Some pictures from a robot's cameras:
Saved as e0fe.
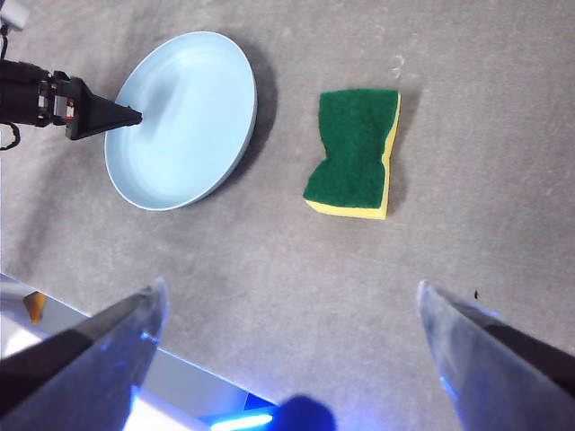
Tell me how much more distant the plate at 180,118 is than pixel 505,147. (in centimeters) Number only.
14.8

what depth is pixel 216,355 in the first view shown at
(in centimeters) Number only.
37.5

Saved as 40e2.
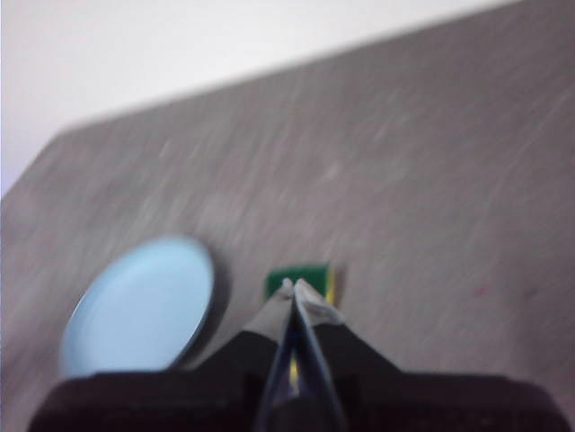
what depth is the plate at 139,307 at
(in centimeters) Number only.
49.6

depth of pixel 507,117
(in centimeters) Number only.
46.8

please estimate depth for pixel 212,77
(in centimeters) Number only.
83.6

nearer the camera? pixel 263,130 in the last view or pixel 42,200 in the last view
pixel 263,130 in the last view

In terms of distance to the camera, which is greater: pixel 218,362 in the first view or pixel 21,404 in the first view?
pixel 218,362 in the first view

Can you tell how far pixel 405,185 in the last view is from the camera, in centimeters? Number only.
46.4

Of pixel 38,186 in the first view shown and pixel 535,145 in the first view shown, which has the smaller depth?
pixel 535,145 in the first view shown

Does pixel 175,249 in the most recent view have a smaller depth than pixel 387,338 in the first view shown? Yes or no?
No

